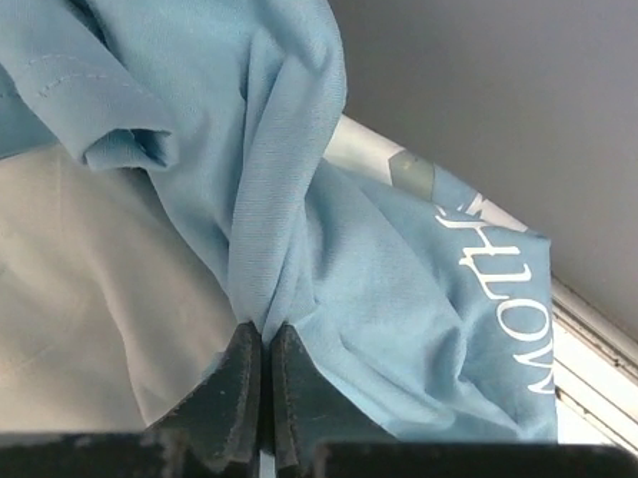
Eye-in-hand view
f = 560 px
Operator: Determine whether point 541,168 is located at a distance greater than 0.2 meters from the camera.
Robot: Yes.
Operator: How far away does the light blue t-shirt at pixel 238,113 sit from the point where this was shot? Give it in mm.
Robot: 153 millimeters from the camera.
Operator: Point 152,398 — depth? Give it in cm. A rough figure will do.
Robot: Approximately 16 centimeters.
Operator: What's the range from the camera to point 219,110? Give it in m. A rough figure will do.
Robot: Approximately 0.15 meters.
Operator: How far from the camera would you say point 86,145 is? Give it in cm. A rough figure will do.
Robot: About 11 centimeters from the camera.
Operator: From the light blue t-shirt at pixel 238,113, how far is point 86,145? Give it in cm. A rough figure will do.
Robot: I'd say 5 centimeters.
